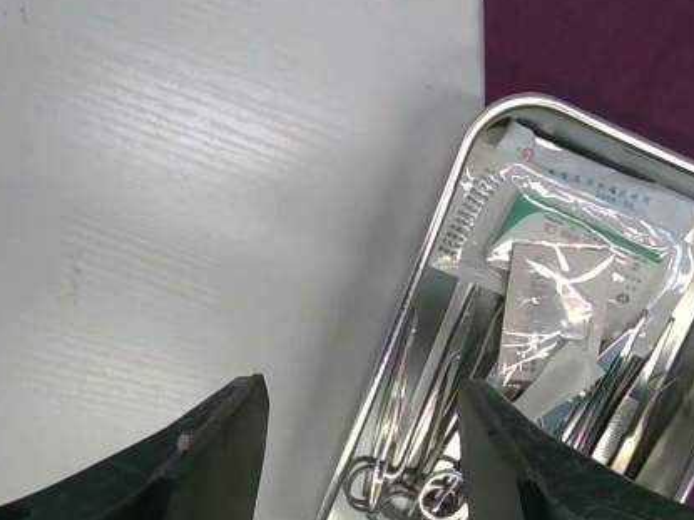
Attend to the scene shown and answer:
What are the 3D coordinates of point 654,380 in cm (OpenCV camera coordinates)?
(15.3, 5.9, 31.2)

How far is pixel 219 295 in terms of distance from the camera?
301mm

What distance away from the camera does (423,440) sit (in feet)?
1.017

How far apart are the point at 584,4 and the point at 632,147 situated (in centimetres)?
7.5

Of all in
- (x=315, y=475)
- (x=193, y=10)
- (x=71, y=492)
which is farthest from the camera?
(x=315, y=475)

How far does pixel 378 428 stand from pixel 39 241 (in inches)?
6.87

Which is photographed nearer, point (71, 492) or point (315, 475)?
point (71, 492)

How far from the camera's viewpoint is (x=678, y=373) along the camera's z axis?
30.8cm

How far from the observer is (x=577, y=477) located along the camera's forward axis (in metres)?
0.083

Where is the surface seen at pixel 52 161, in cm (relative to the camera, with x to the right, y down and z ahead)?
(-12.5, -4.1, 29.0)

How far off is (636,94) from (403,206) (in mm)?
119

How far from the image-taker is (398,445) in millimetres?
311

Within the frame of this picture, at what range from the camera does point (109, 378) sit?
0.993ft

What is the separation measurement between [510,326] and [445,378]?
0.039 m

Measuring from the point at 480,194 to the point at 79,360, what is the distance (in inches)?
7.68

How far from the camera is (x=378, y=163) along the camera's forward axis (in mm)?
299

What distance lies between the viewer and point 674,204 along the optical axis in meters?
0.297

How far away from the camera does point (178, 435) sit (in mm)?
106

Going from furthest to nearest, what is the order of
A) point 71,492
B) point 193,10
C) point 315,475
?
point 315,475, point 193,10, point 71,492

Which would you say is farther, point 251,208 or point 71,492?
point 251,208

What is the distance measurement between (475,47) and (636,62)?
2.96 inches

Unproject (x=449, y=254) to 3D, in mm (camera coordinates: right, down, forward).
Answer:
(46, -2, 295)

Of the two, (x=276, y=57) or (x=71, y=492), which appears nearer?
(x=71, y=492)
